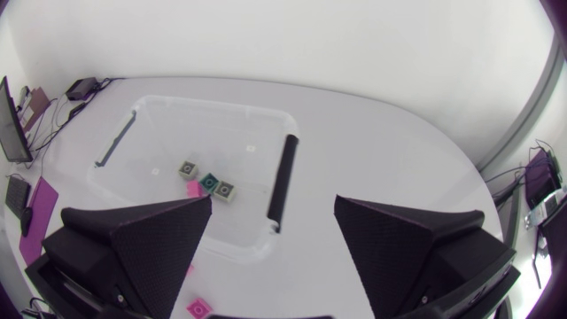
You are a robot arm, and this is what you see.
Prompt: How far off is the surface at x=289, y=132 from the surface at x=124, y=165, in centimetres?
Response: Approximately 29.4 centimetres.

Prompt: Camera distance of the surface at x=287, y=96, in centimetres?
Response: Its depth is about 56.9 centimetres.

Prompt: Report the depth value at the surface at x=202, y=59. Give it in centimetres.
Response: Somewhere near 58.6 centimetres.

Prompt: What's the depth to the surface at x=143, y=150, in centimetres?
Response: Roughly 32.6 centimetres from the viewpoint.

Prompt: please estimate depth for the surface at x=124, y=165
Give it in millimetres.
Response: The depth is 286 millimetres.

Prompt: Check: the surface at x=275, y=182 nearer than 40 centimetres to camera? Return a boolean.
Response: true

